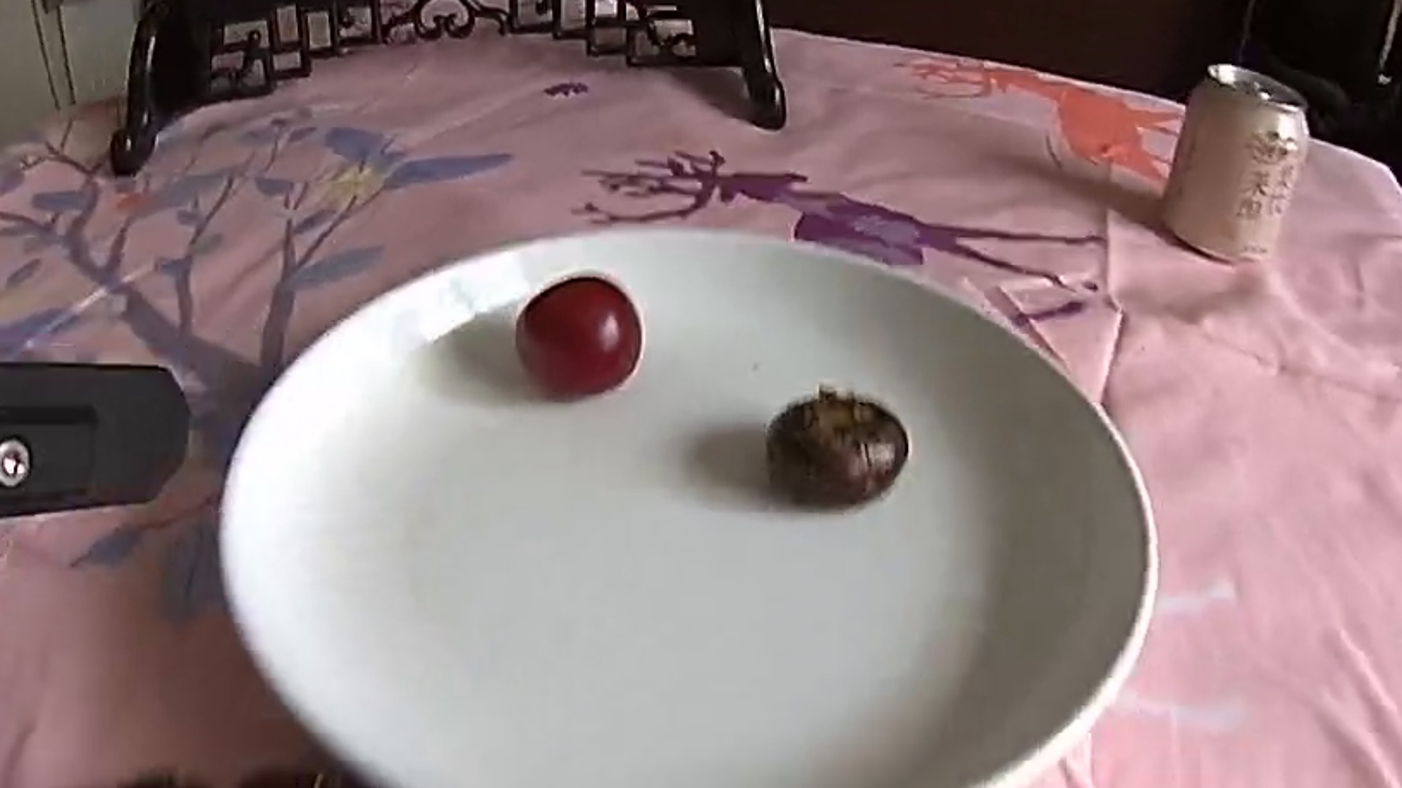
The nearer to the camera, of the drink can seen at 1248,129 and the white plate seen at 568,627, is the white plate.
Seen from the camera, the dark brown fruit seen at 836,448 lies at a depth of 30.0 cm.
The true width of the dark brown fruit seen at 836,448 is 4.1 cm.
